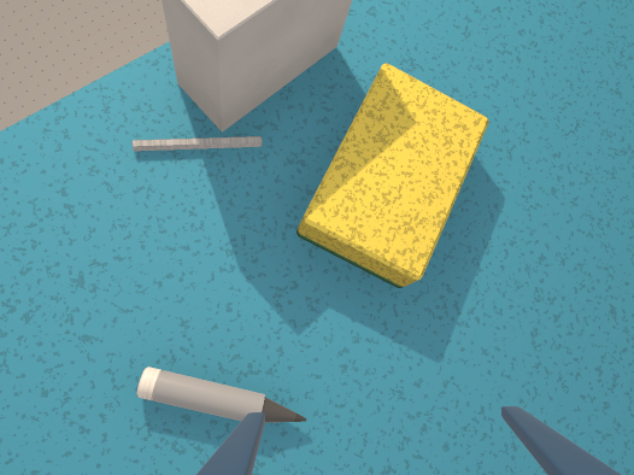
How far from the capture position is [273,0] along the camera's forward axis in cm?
23.0

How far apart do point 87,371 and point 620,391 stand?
310mm

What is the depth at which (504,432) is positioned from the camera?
29.0 cm

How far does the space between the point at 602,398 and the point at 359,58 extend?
0.856 feet

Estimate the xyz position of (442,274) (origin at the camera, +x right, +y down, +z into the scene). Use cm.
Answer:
(7.7, 2.2, 30.8)

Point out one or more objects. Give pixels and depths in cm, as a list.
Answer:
- box [251,29]: 23.5 cm
- sponge [394,179]: 28.2 cm
- marker [210,397]: 25.4 cm

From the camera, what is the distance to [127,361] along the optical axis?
0.267m

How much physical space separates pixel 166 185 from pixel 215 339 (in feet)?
0.304

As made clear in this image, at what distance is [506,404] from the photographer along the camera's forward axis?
29.4 cm

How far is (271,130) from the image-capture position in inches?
12.31

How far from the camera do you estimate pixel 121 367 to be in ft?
0.872

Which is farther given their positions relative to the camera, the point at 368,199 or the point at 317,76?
the point at 317,76

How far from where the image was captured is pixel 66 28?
994mm

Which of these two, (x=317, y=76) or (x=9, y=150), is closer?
(x=9, y=150)

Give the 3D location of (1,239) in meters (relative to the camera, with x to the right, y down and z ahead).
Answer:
(-0.168, 0.001, 0.272)

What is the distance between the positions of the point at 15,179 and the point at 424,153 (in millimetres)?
227

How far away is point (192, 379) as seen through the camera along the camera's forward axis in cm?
25.9
